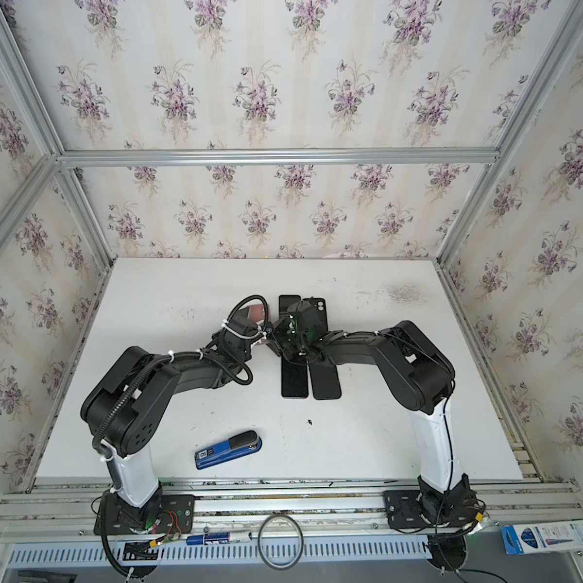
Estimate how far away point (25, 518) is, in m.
0.74
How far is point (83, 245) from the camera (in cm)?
114.0
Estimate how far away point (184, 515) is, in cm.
73.5
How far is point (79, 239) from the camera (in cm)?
110.8
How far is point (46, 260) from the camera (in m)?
0.95
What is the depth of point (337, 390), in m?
0.93
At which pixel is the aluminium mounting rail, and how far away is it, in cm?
(324, 507), 75.8 cm
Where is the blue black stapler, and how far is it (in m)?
(248, 441), 0.793 m
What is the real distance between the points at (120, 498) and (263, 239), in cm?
86.0
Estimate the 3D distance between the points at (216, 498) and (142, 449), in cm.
35.4
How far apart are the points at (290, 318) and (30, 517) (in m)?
0.69
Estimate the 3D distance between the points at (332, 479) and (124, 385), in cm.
53.6
